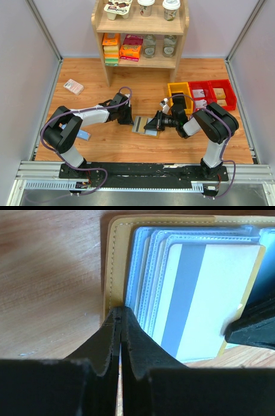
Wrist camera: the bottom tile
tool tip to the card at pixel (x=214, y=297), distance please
5.4 cm

